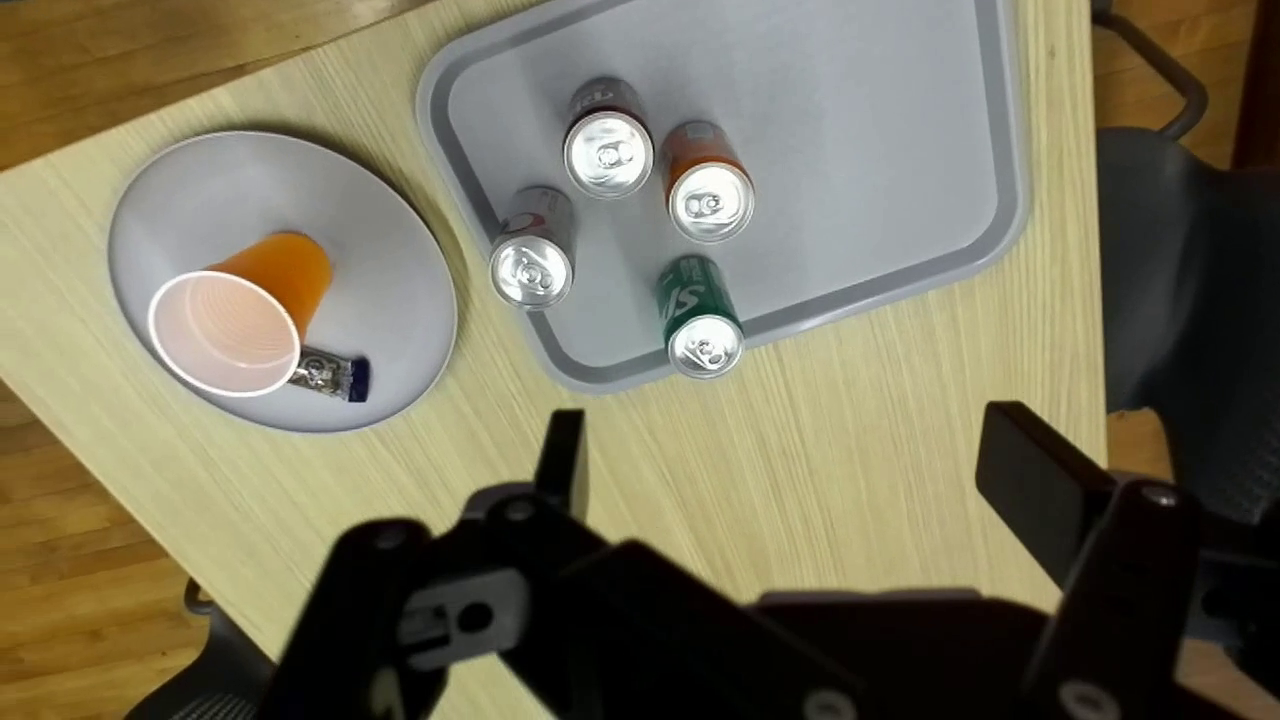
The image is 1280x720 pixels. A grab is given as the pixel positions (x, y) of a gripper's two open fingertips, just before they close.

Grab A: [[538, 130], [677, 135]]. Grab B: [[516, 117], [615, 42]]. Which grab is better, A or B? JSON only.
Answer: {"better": "A", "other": "misses"}

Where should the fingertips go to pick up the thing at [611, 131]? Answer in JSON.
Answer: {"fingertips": [[549, 139], [667, 141]]}

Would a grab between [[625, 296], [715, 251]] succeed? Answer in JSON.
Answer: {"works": false, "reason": "misses"}

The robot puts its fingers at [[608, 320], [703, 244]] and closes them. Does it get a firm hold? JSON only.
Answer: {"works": false, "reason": "misses"}

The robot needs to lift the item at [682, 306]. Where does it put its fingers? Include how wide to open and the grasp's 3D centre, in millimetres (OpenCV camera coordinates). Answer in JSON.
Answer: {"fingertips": [[651, 336], [751, 314]], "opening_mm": 76, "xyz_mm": [40, -19, 539]}

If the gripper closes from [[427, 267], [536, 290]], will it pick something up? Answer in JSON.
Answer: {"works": false, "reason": "finger_hits_object"}

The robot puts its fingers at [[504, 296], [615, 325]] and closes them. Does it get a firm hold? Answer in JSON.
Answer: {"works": false, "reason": "slips"}

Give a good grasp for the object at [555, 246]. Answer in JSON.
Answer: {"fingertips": [[479, 240], [588, 266]]}

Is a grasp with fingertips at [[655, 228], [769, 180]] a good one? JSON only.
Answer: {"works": true}

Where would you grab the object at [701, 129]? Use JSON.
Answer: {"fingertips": [[652, 207], [760, 165]]}

